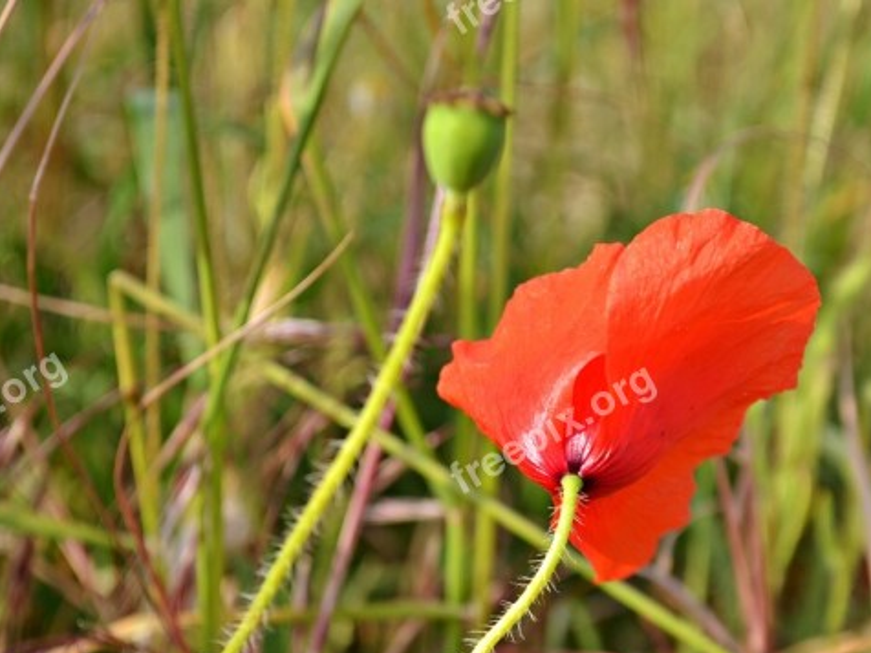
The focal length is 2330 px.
To grasp the green seed pod at <463, 138>, what opening width is needed? I need it in cm.

about 1.2 centimetres

Please, the length of the poppy petal at <699, 331>? I need it in cm.

about 4.2 centimetres

distance camera the poppy petal at <699, 331>
I need it in cm.

about 33.7 centimetres

